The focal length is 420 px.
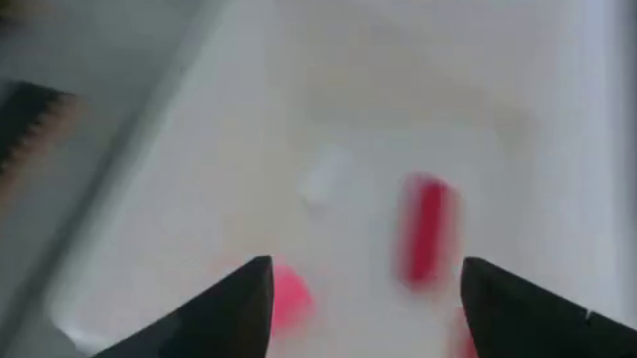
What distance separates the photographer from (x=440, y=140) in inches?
20.77

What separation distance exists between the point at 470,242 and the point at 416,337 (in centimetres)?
11.9

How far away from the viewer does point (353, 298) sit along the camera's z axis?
1.454 ft

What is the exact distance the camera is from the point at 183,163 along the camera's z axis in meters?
0.349

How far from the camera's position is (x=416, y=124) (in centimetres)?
54.7

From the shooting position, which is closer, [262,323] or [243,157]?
[262,323]

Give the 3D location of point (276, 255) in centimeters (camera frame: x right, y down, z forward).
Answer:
(-4.8, 8.9, 48.7)

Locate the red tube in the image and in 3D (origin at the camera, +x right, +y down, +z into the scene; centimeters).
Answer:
(427, 229), at (11.9, 5.5, 45.9)

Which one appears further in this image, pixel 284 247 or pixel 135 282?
pixel 284 247

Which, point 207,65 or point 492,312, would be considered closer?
point 492,312

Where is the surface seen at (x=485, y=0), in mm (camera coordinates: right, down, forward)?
(157, -167, 400)

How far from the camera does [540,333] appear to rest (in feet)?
0.228

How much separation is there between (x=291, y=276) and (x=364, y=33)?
282 millimetres

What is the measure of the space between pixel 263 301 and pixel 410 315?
0.366 metres

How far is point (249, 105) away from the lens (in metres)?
0.434

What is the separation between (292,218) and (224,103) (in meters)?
0.175

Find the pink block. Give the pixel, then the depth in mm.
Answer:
[289, 297], 458 mm

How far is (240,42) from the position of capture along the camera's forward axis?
40.2 centimetres

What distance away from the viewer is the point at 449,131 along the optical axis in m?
0.531
